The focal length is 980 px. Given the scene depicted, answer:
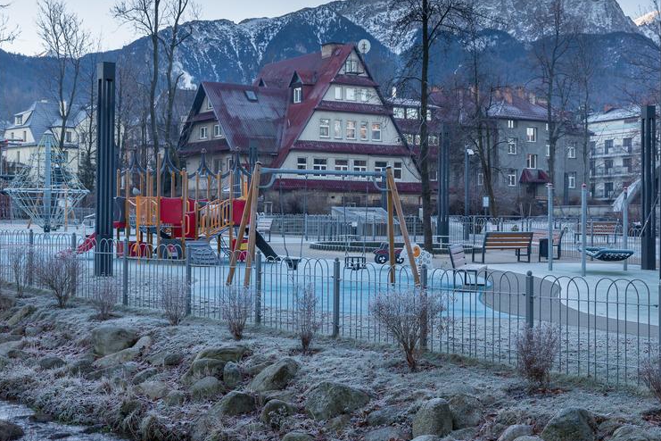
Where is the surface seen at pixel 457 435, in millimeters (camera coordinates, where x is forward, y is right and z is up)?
(8870, 1147, -1942)

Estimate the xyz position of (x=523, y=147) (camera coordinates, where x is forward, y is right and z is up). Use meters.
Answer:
(78.69, 15.50, 5.85)

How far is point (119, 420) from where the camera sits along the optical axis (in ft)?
36.3

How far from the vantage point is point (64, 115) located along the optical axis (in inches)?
2211

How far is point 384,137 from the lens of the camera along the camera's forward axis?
65453 mm

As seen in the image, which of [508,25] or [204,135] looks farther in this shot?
[204,135]

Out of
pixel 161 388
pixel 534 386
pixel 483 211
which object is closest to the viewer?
pixel 534 386

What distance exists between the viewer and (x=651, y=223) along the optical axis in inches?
915

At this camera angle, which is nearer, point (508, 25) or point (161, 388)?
point (161, 388)

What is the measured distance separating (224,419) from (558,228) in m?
33.4

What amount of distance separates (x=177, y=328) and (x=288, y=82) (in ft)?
186

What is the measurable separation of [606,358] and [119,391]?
18.8 ft

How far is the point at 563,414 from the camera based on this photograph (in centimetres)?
831

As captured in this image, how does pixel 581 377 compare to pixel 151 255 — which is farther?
pixel 151 255

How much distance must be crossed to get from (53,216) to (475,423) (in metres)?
39.2

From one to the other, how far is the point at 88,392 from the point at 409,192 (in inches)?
2014

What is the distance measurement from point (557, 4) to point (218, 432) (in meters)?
46.0

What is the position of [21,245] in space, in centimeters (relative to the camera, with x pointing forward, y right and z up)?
(1887, -593, -49)

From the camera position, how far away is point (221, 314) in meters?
14.0

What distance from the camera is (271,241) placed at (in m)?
37.3

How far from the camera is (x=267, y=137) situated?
6319cm

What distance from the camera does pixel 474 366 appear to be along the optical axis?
10522mm

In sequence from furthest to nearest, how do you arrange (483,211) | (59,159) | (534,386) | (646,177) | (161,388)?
(483,211) > (59,159) > (646,177) > (161,388) > (534,386)
